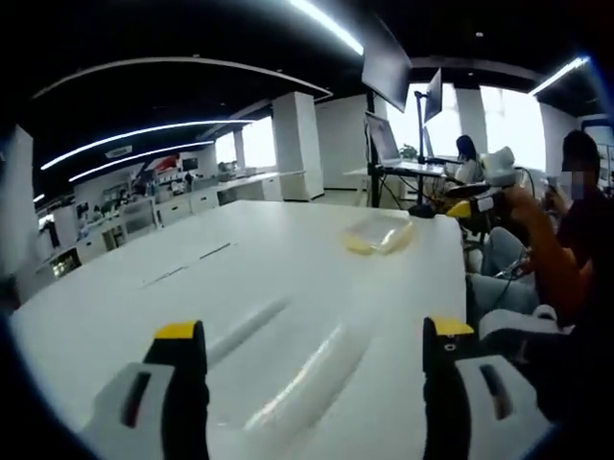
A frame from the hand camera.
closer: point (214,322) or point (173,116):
point (214,322)
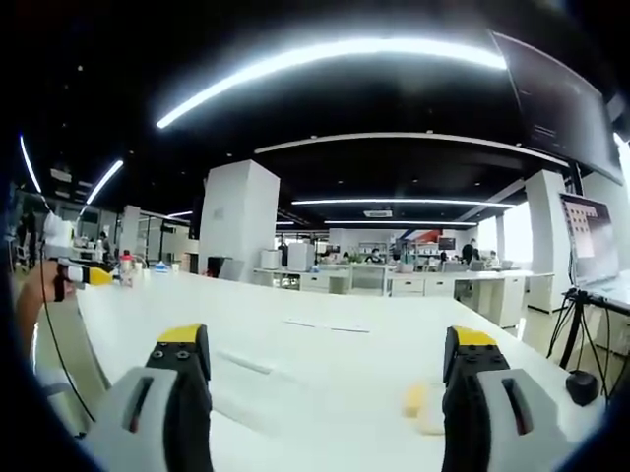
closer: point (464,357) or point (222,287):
point (464,357)
